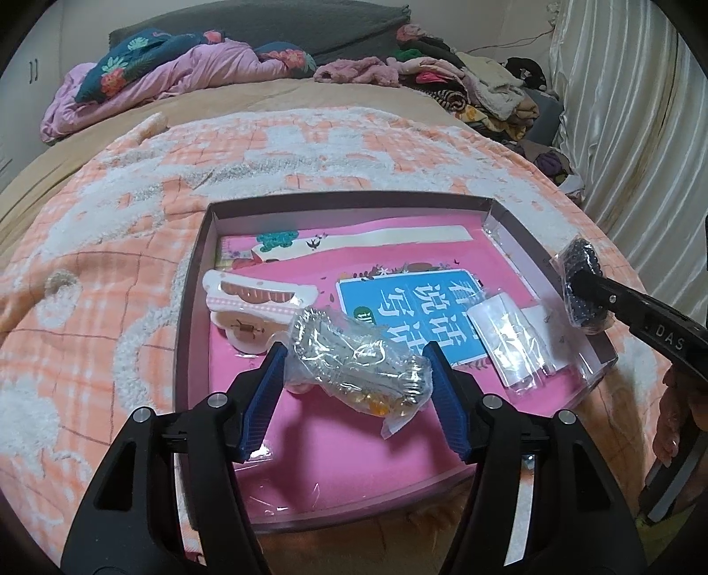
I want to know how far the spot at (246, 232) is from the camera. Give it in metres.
0.226
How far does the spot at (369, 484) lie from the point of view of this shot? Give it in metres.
0.115
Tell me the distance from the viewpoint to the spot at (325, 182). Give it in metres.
0.313
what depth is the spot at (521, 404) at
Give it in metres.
0.152
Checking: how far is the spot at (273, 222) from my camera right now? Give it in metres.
0.230
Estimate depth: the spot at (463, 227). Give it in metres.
0.285
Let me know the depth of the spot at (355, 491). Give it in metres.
0.112
